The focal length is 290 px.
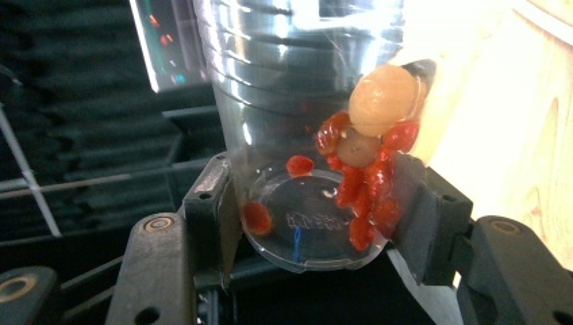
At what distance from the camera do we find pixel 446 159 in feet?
1.086

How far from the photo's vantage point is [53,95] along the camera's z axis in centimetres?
169.6

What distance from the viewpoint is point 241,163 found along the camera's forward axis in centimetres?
7.9

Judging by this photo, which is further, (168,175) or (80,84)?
(80,84)

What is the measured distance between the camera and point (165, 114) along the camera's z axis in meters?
1.437

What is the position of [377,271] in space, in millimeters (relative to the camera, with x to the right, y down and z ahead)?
(419, 494, 1321)

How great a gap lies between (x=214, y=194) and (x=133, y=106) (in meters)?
1.956

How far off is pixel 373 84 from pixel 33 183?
244.6 centimetres

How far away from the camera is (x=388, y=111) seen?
0.208 feet

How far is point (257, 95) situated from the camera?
66 millimetres

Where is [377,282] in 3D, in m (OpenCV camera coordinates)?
(0.406, 0.526, 1.277)

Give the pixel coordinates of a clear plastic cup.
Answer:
(297, 102)

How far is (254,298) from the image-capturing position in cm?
126.1

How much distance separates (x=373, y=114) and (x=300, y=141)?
1.8cm

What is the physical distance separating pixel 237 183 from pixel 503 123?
27.0 cm

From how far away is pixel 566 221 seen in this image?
22.0cm

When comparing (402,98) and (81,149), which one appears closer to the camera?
(402,98)

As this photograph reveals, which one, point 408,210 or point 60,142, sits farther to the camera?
point 60,142
